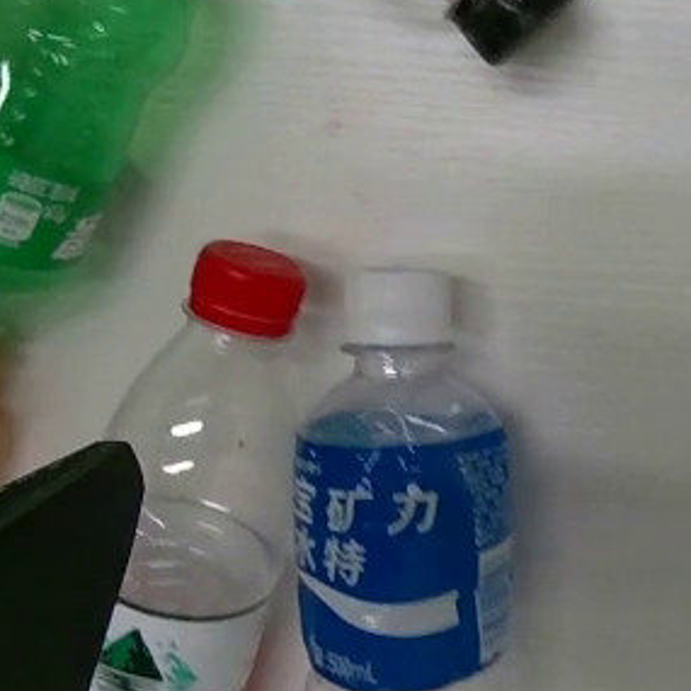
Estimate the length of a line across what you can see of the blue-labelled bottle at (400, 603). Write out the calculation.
Physical size ≈ 6.1 cm
Edge pixels: (298, 607), (511, 600)
Apparent size = sqrt((511 - 298)^2 + (607 - 600)^2) = 213 px
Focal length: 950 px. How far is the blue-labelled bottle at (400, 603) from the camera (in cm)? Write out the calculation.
Distance = focal length * physical size / apparent size = 950 * 6.1 / 213 = 27.2 cm
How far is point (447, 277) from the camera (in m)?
0.270
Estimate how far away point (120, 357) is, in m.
0.327
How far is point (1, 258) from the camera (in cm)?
26.9
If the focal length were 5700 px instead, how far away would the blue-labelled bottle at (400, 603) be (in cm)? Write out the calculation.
Distance = focal length * physical size / apparent size = 5700 * 6.1 / 213 = 163.2 cm
